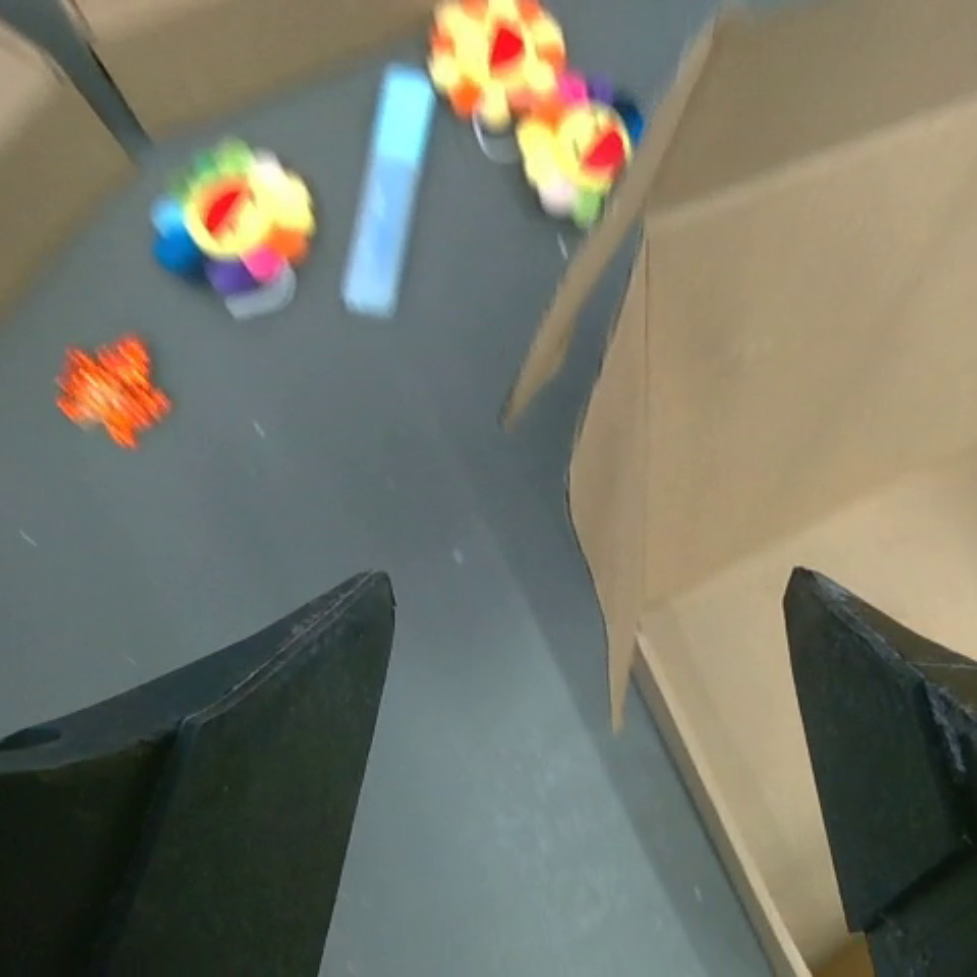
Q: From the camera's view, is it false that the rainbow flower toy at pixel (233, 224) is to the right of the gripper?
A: yes
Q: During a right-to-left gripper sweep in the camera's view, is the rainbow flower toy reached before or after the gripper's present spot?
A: after
